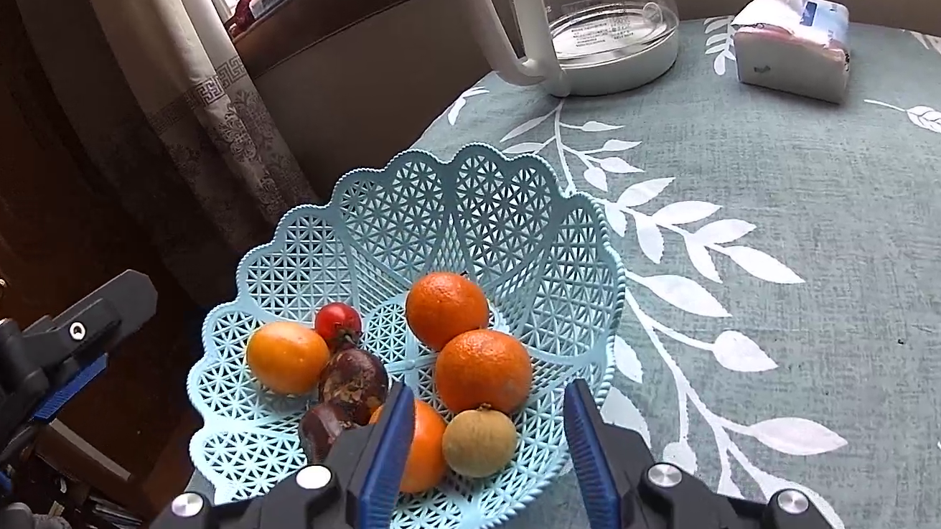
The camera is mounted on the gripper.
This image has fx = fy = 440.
width of the yellow fruit at (479,441)? I need it in mm. No need to be exact. Tell me briefly. Answer: Around 28 millimetres, I'd say.
Distance of the yellow fruit at (479,441) from the lens? I need it in mm. No need to be exact. Tell me briefly. Answer: About 151 millimetres.
